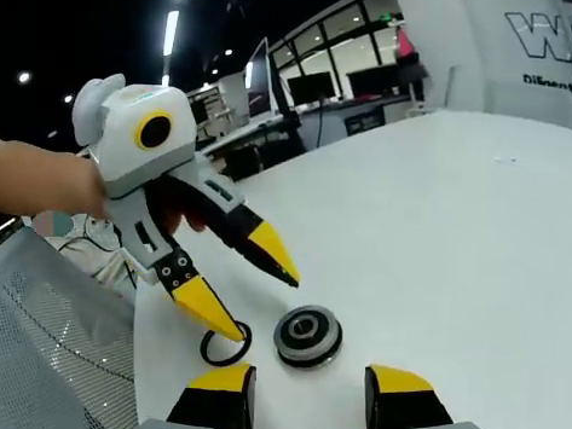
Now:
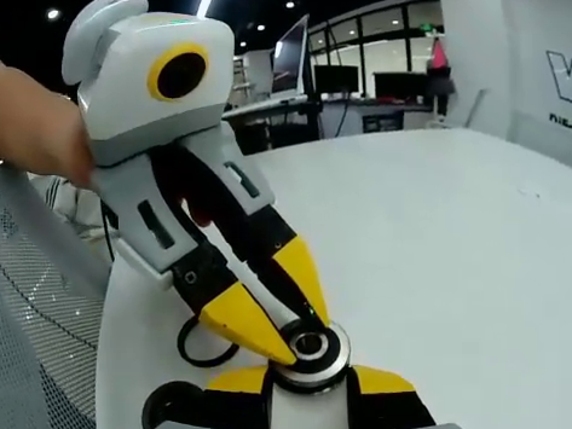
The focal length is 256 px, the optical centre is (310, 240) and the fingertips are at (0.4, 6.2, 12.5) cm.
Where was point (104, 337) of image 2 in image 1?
[138, 357]
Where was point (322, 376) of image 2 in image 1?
[316, 350]
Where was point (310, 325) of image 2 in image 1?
[303, 311]
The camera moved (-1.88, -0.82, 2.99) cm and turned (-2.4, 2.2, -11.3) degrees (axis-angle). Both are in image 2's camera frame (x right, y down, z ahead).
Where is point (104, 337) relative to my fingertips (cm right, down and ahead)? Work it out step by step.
Match in image 1: (138, 357)
Lens distortion: too large to triangulate
Estimated depth ≈ 14.1 cm
Right of the camera ≈ -16.0 cm
Down from the camera ≈ 7.6 cm
Offset = (right, down, depth) - fingertips = (-16.0, 7.6, 14.1) - (0.4, 6.2, 12.5) = (-16.4, 1.4, 1.6) cm
Between the fingers? no
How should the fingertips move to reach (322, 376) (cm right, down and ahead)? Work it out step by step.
Match in image 1: (316, 350)
Lens distortion: too large to triangulate
Estimated depth ≈ 10.8 cm
Right of the camera ≈ 0.6 cm
Down from the camera ≈ 6.4 cm
Offset = (right, down, depth) - fingertips = (0.6, 6.4, 10.8) - (0.4, 6.2, 12.5) = (0.2, 0.2, -1.7) cm
Between the fingers? yes
